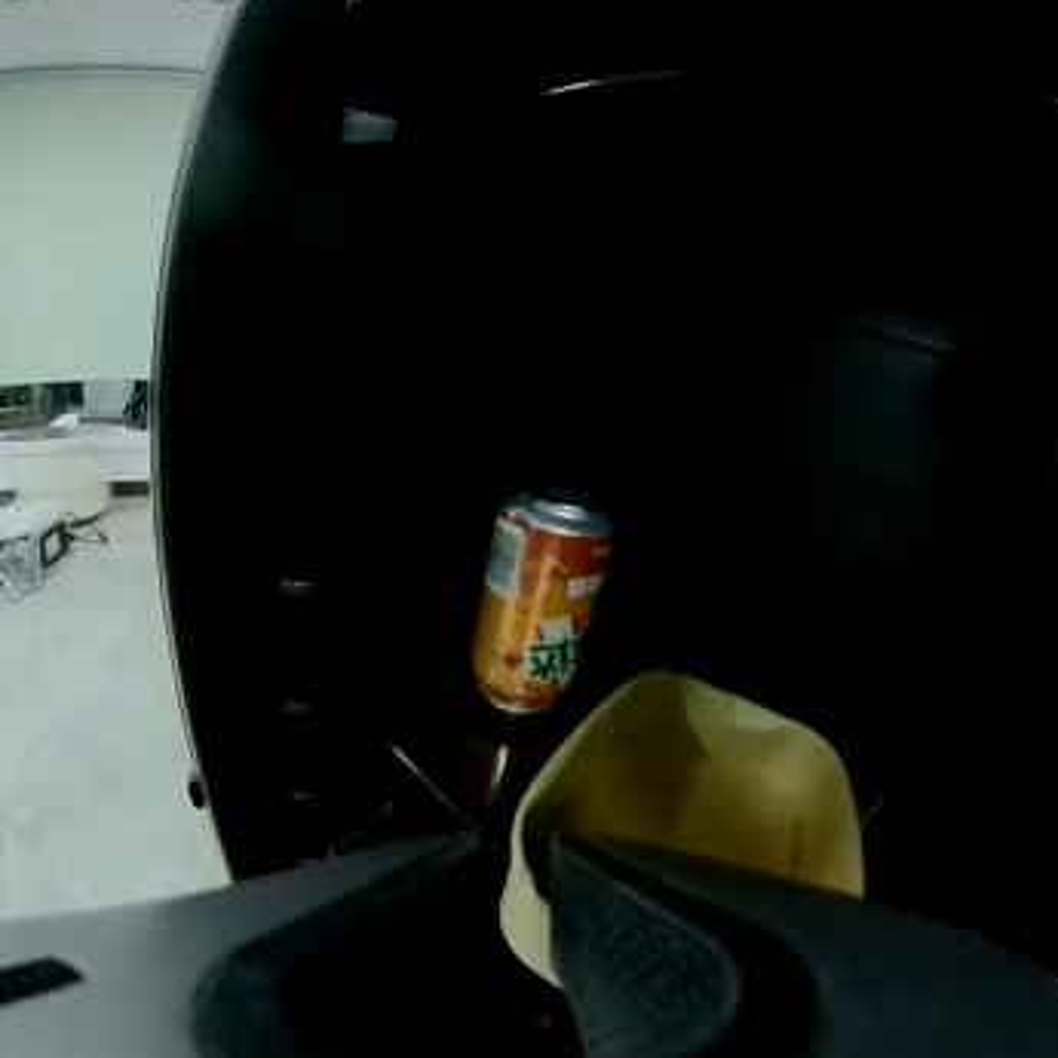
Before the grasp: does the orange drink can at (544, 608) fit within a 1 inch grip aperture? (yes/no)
No.
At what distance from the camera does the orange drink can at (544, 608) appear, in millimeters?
Around 222 millimeters.
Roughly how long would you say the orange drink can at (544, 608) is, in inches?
Around 4.6 inches.
